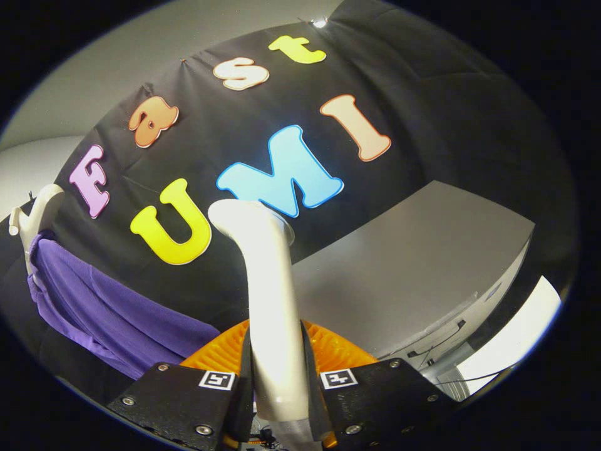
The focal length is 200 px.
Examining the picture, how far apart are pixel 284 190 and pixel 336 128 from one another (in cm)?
32.6

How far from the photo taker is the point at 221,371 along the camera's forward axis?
0.225 ft

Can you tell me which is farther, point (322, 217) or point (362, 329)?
point (322, 217)

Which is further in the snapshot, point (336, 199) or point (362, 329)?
point (336, 199)

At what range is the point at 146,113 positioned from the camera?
541 mm

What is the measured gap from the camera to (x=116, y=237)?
62.0cm

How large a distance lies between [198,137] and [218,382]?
0.78 meters

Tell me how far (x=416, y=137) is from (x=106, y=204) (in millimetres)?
1317

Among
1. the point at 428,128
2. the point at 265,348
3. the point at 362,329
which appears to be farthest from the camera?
the point at 428,128

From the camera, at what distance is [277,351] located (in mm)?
94

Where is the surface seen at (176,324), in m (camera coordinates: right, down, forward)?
(-0.197, 0.184, 0.251)

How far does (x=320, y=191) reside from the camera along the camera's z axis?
0.70 meters

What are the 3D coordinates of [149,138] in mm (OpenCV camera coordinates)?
(-574, -409, 575)

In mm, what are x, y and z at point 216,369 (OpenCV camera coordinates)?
(-38, 80, 69)

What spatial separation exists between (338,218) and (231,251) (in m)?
0.41

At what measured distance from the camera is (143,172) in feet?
1.97

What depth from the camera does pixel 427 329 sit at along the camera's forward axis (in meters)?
0.20

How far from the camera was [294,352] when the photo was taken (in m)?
0.10

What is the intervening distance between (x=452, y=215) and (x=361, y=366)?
0.39 metres

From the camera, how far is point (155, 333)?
21.4 cm

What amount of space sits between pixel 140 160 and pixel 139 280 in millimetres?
604

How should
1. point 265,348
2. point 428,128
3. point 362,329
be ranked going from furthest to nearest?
point 428,128 > point 362,329 > point 265,348
